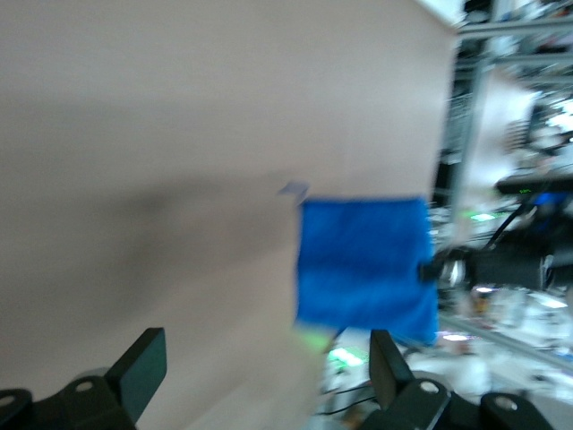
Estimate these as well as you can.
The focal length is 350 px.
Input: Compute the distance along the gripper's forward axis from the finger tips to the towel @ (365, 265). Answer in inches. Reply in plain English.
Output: For the fingertips to be even with the towel @ (365, 265), the arm must advance 8.2 inches.
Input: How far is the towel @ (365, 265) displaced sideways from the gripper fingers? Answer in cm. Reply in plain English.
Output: To be in line with the towel @ (365, 265), the fingertips should slide 9.2 centimeters right.
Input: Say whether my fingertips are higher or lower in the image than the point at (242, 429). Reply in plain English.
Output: The fingertips are higher in the image.
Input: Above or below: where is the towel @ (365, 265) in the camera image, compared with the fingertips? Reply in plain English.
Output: The towel @ (365, 265) appears above the fingertips in the camera image.
